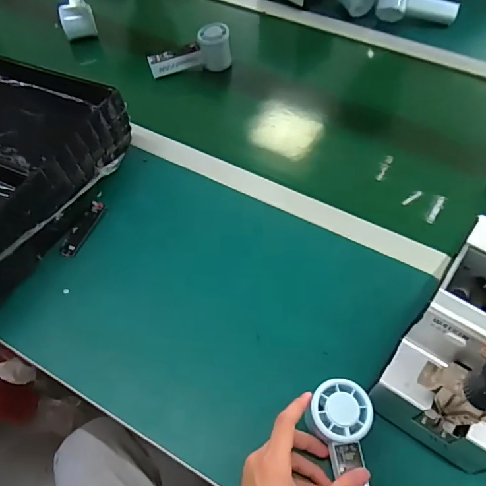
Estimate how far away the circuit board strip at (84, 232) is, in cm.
58.4
